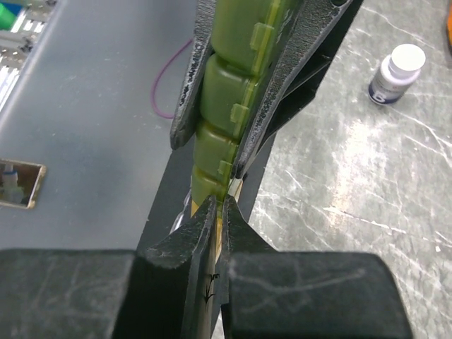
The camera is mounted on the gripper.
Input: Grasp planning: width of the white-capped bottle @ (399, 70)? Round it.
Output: Approx. 5 cm
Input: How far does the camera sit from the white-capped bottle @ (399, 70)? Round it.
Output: Approx. 36 cm
